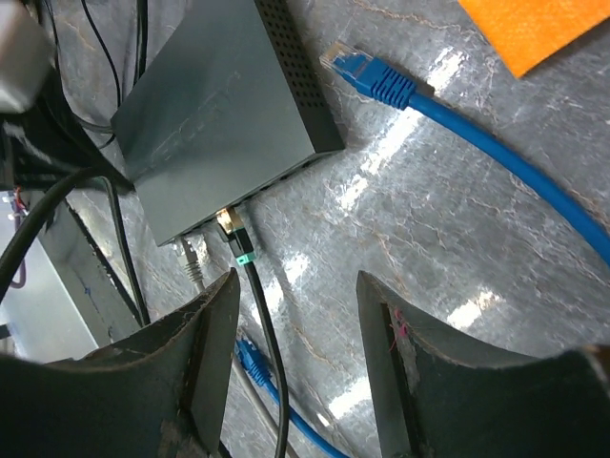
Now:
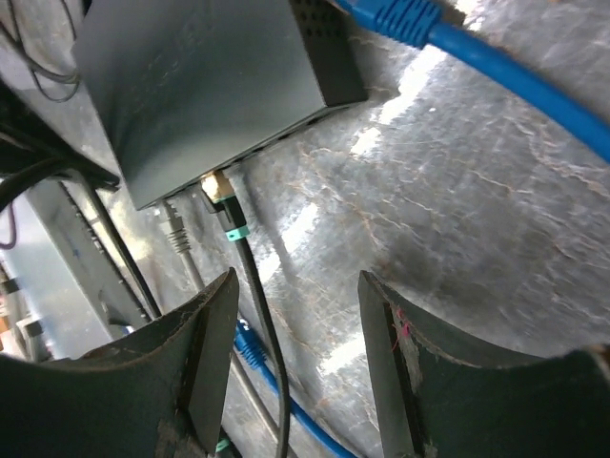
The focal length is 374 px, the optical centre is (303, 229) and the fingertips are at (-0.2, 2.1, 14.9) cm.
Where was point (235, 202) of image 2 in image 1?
[244, 233]
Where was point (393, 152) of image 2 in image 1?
[404, 184]
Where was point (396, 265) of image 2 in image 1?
[408, 278]
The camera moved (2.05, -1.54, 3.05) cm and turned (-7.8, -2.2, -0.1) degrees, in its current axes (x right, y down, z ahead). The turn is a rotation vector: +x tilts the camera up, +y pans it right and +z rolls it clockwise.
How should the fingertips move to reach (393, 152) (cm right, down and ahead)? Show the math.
Match in image 1: (404, 184)
Lens distortion: small
Without the rotation = (404, 184) rotated by (7.8, 2.2, 0.1) degrees = (423, 131)
Parallax in x = 423 − 393 = 30 px
Pixels from centre = 423 − 303 = 120 px
Depth = (focal length × move right − pixels from centre × move ahead) / parallax = (374 × 2.05 − 120 × 3.05) / 30 = (766.7 − 366) / 30 = 400.7 / 30 = 13.4 cm
Right of the camera = (x − centre x) × depth / focal length = (393 − 303) × 13.4 / 374 = 3.2 cm
Down from the camera = (y − centre y) × depth / focal length = (152 − 229) × 13.4 / 374 = -2.8 cm
Offset = (right, down, depth) − fingertips = (3.2, -2.8, 13.4) − (-0.2, 2.1, 14.9) = (3.4, -4.9, -1.5) cm
If I closed now, would that point be between the fingertips? no
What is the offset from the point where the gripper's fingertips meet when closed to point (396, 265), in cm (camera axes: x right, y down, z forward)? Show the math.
Match in image 1: (408, 278)
Lens distortion: small
Without the rotation = (408, 278) rotated by (7.8, 2.2, 0.1) degrees = (423, 227)
Parallax in y = 227 − 265 = -38 px
Pixels from centre = 227 − 229 = -2 px
Depth = (focal length × move down − pixels from centre × move ahead) / parallax = (374 × (-1.54) − (-2) × 3.05) / (-38) = (-575.96 − (-6.1)) / (-38) = -569.86 / (-38) = 15.0 cm
Right of the camera = (x − centre x) × depth / focal length = (396 − 303) × 15.0 / 374 = 3.7 cm
Down from the camera = (y − centre y) × depth / focal length = (265 − 229) × 15.0 / 374 = 1.4 cm
Offset = (right, down, depth) − fingertips = (3.7, 1.4, 15.0) − (-0.2, 2.1, 14.9) = (3.9, -0.7, 0.1) cm
If I closed now, would that point be between the fingertips? maybe
